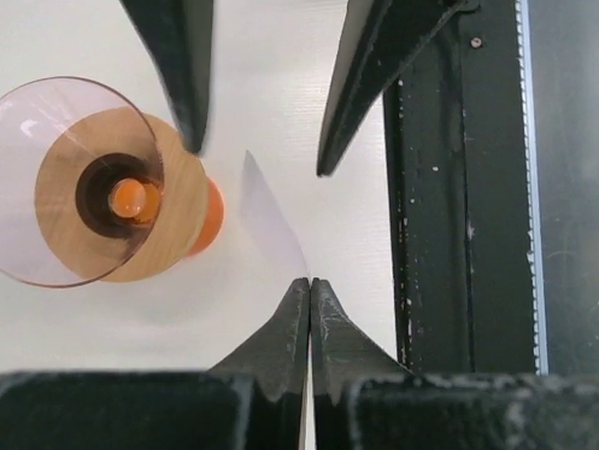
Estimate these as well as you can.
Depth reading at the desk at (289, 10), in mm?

About 471 mm.

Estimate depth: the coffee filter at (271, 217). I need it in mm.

About 460 mm.

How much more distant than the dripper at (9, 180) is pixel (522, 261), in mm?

About 143 mm.

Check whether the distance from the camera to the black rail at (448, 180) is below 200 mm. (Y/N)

N.

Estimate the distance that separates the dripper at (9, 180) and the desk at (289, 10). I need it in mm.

About 308 mm.

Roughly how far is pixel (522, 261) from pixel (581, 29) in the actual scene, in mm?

About 234 mm.

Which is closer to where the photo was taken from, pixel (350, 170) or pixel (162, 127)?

Pixel (162, 127).

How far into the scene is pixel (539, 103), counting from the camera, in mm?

About 446 mm.

